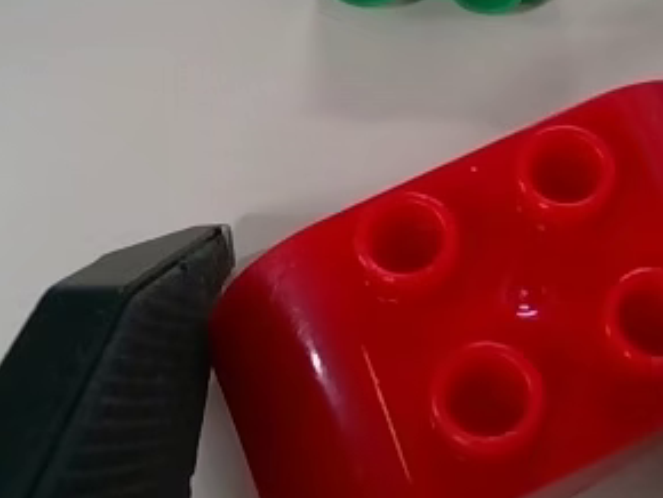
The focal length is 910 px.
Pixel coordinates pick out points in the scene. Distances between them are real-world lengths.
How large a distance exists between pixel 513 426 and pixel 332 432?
16 mm

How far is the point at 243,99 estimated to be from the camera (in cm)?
12.1

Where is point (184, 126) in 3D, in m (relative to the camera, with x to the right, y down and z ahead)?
(-0.019, -0.016, 0.120)

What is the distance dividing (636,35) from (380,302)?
5.7 cm

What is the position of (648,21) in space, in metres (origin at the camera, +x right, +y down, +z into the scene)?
(0.042, -0.030, 0.114)

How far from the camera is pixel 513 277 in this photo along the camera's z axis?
80mm

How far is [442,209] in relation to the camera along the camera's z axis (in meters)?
0.083

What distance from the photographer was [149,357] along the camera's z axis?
80 mm

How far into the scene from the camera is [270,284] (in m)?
0.087

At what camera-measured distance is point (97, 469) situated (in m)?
0.069

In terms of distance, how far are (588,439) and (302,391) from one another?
0.083 feet

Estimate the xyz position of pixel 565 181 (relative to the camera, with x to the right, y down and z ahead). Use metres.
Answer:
(0.022, -0.006, 0.084)

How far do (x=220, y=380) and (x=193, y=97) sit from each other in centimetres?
4.4

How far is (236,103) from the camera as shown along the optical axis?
12.0 cm

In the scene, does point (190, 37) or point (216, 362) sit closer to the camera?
point (216, 362)

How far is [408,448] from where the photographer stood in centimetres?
7.7

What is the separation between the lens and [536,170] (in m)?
0.084

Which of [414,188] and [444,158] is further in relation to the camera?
[444,158]
